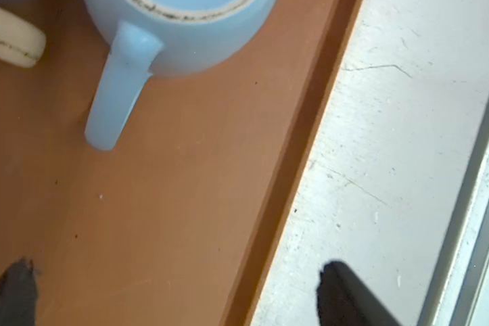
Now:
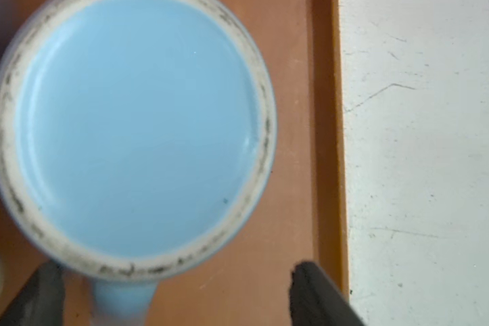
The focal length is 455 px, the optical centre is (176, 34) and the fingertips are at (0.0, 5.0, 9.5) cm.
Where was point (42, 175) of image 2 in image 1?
out of view
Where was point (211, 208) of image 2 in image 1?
out of view
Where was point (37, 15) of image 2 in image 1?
out of view
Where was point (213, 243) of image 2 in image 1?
[211, 17]
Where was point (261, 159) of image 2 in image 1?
out of view
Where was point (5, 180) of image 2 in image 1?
out of view
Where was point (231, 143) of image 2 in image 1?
out of view
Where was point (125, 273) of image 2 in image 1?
[148, 8]
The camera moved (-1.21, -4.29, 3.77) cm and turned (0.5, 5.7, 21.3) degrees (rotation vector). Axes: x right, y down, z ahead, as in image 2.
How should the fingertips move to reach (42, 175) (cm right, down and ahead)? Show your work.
Match in image 1: out of view, so can't triangulate
Depth ≈ 8.9 cm
Right of the camera ≈ -2.6 cm
Down from the camera ≈ 2.6 cm
Offset = (right, down, depth) - fingertips = (-2.6, 2.6, 8.9) - (0.0, 5.0, 9.5) = (-2.6, -2.4, -0.6) cm
Would closing now pinch that exact spot? no
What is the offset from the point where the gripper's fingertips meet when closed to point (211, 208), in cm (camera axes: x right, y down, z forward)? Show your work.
Match in image 1: out of view, so can't triangulate
Depth ≈ 9.2 cm
Right of the camera ≈ 0.7 cm
Down from the camera ≈ 3.3 cm
Offset = (right, down, depth) - fingertips = (0.7, 3.3, 9.2) - (0.0, 5.0, 9.5) = (0.7, -1.7, -0.3) cm
Would closing now pinch that exact spot? maybe
